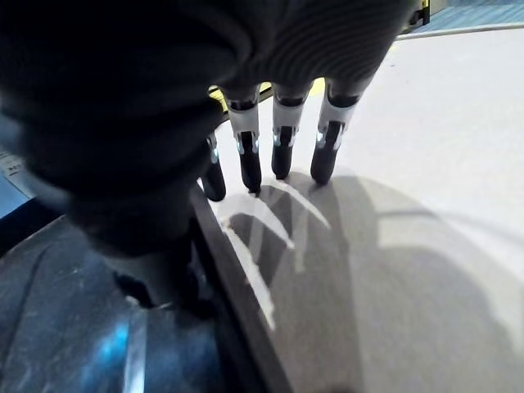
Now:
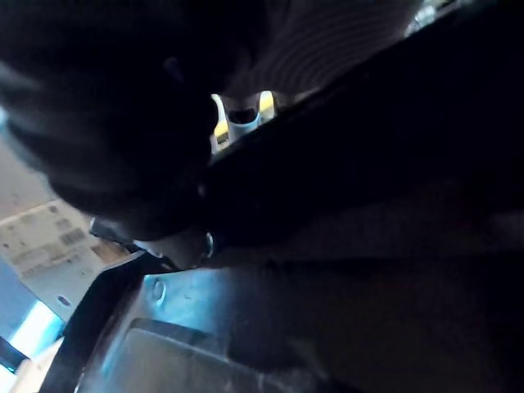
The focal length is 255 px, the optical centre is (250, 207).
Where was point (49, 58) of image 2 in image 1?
moved
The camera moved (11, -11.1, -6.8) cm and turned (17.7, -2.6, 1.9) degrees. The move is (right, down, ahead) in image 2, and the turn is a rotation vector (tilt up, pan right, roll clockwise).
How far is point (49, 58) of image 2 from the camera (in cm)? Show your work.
In image 1: it moved, so can't triangulate
Depth ≈ 8.8 cm
